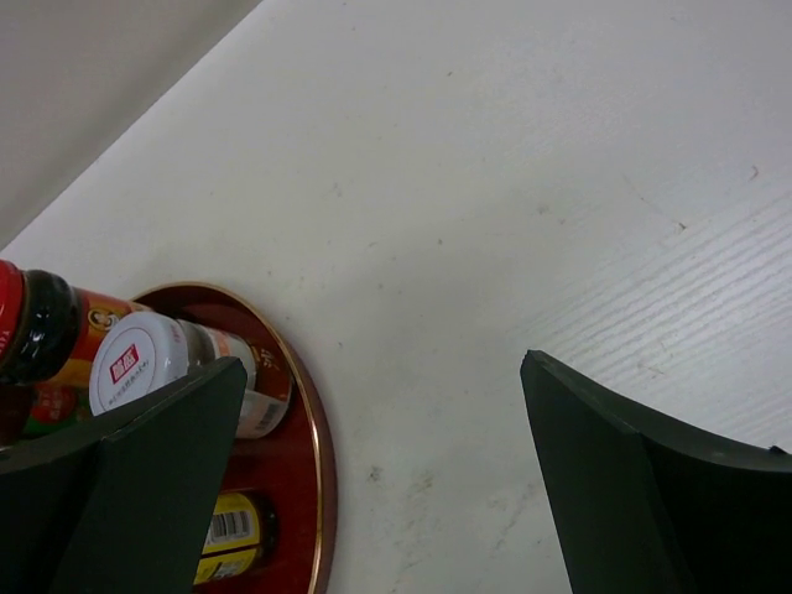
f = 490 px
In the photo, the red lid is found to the left of the gripper.
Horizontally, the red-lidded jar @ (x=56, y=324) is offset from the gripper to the left.
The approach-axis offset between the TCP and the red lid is 8.4 cm.
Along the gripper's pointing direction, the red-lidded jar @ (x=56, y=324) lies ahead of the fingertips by 7.6 cm.
